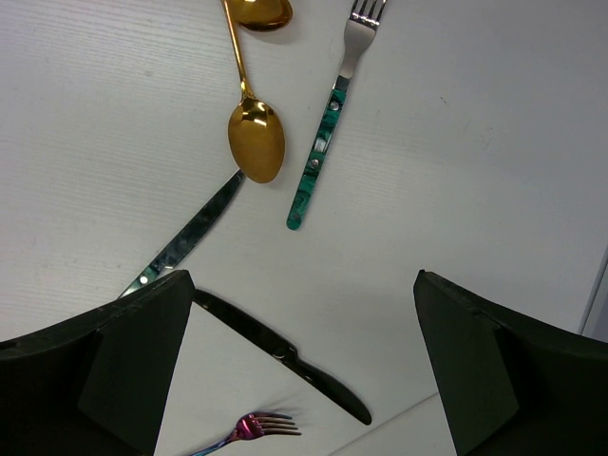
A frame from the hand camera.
the teal-handled fork at (313, 161) distance from lens = 0.296 metres
depth of the surface at (354, 277) = 0.325 metres
the gold spoon at (257, 142) depth (from camera) = 0.279 metres
camera range to the surface at (154, 23) = 0.280 metres
estimated depth of the surface at (527, 60) = 0.295 metres
more distant of the surface at (586, 304) / the surface at (209, 92) = the surface at (586, 304)
depth of the surface at (408, 235) = 0.319 metres
distance from camera to the surface at (398, 32) = 0.288 metres
